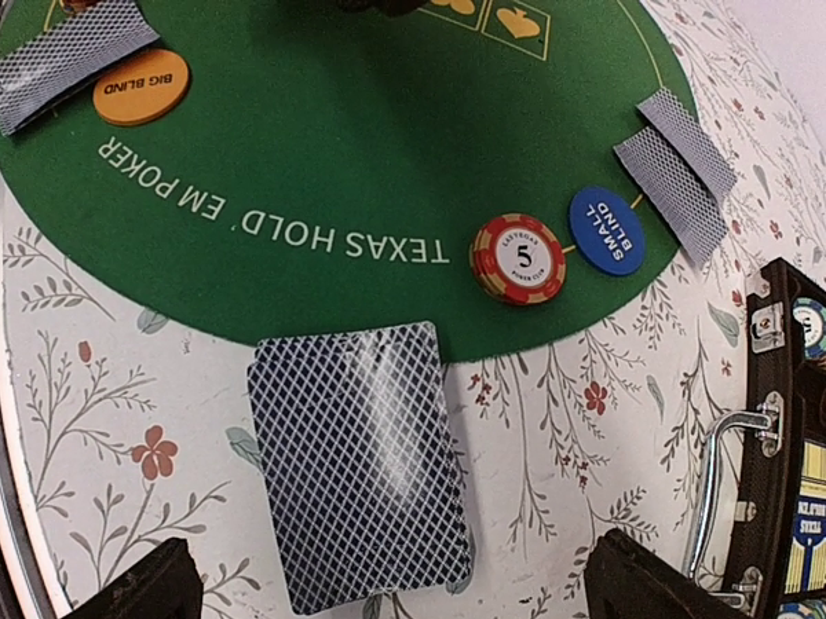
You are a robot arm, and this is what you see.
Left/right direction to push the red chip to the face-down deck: left.
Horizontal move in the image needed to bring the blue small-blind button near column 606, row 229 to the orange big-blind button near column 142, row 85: left.
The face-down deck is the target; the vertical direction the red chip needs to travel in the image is down.
